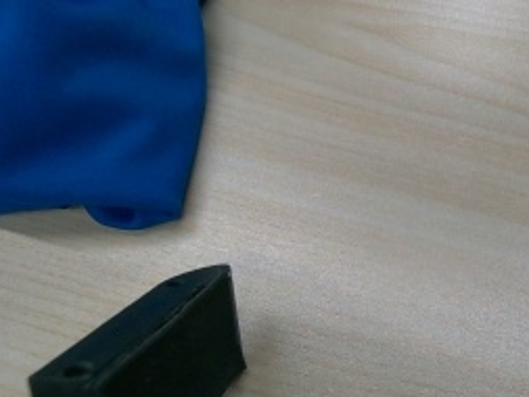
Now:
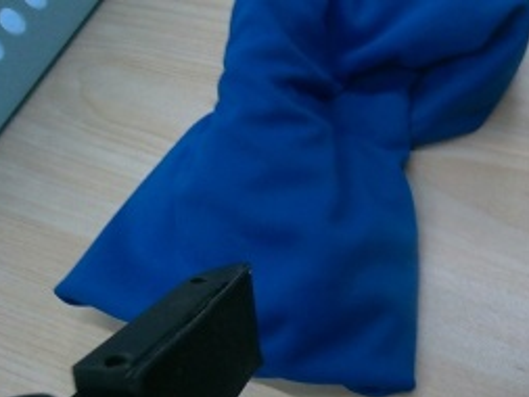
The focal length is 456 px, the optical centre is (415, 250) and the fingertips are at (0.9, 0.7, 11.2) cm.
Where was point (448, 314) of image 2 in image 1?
[244, 144]
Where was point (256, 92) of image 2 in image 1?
out of view
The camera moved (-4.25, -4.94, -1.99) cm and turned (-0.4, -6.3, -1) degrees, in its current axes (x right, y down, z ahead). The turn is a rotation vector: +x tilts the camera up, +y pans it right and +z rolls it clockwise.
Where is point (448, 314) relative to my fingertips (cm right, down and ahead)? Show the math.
Same point in image 1: (244, 144)
Lens distortion: small
Without the rotation = (244, 144) rotated by (0.4, 6.3, 1) degrees = (301, 142)
Parallax in y = 142 − 314 = -172 px
Pixels from centre = 142 − 250 = -108 px
Depth = (focal length × move down − pixels from centre × move ahead) ÷ parallax = (456 × (-4.94) − (-108) × (-1.99)) ÷ (-172) = (-2252.64 − 214.92) ÷ (-172) = -2467.56 ÷ (-172) = 14.3 cm
Right of the camera = (x − centre x) × depth ÷ focal length = (448 − 415) × 14.3 ÷ 456 = 1.0 cm
Down from the camera = (y − centre y) × depth ÷ focal length = (314 − 250) × 14.3 ÷ 456 = 2.0 cm
Offset = (right, down, depth) − fingertips = (1.0, 2.0, 14.3) − (0.9, 0.7, 11.2) = (0.1, 1.3, 3.1) cm
Between the fingers? no
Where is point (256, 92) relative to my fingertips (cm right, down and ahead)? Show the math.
Same point in image 1: out of view, so can't triangulate
Estimated depth ≈ 12.5 cm
Right of the camera = (x − centre x) × depth ÷ focal length = (256 − 415) × 12.5 ÷ 456 = -4.4 cm
Down from the camera = (y − centre y) × depth ÷ focal length = (92 − 250) × 12.5 ÷ 456 = -4.3 cm
Offset = (right, down, depth) − fingertips = (-4.4, -4.3, 12.5) − (0.9, 0.7, 11.2) = (-5.3, -5.0, 1.3) cm
Between the fingers? no
